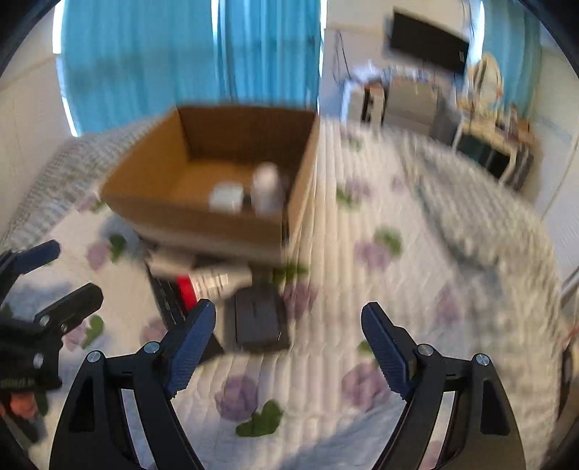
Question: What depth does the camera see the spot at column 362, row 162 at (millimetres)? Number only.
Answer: 338

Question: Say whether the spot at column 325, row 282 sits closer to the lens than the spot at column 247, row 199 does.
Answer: Yes.

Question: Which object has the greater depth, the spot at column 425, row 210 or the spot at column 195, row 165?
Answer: spot at column 195, row 165

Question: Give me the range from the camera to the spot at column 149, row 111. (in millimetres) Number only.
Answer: 963

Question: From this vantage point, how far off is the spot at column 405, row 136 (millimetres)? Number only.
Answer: 394

